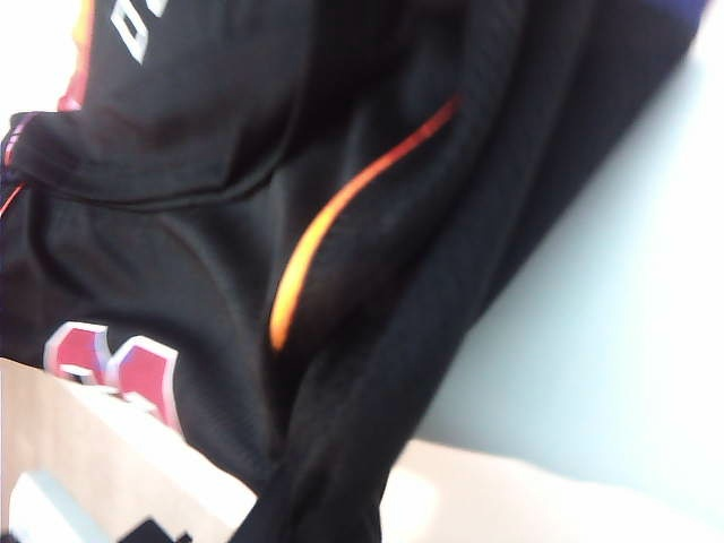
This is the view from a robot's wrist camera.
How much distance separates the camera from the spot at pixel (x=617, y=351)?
139 millimetres.
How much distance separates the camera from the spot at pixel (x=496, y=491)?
167 millimetres.
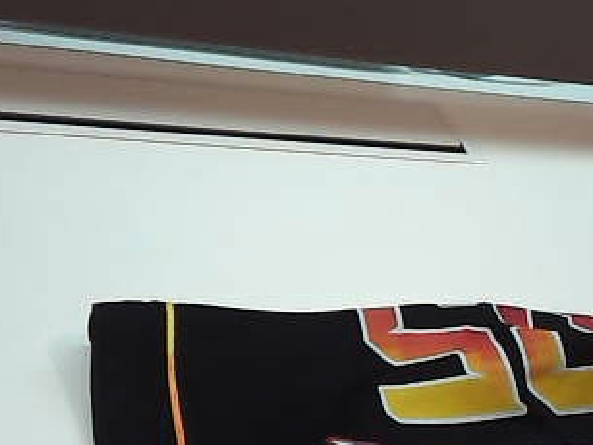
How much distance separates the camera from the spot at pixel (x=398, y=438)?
402 millimetres.
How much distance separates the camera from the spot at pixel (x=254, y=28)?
749 millimetres.
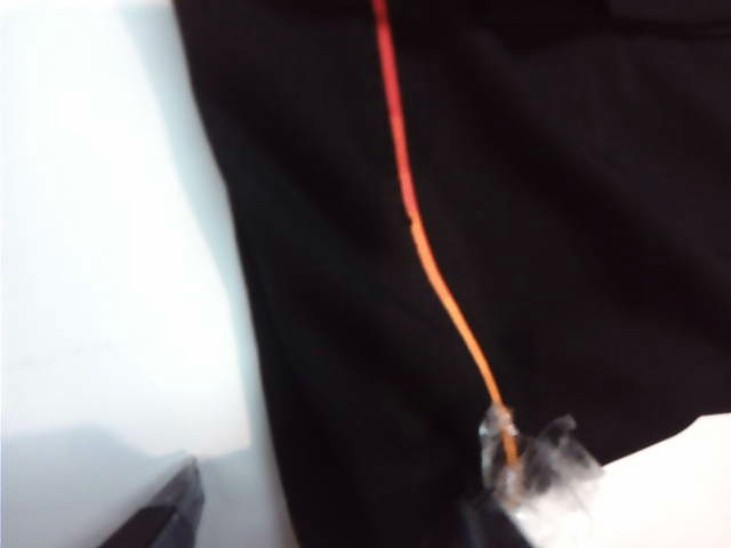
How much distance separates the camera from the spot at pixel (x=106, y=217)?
94 millimetres.
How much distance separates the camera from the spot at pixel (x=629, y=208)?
134 millimetres.
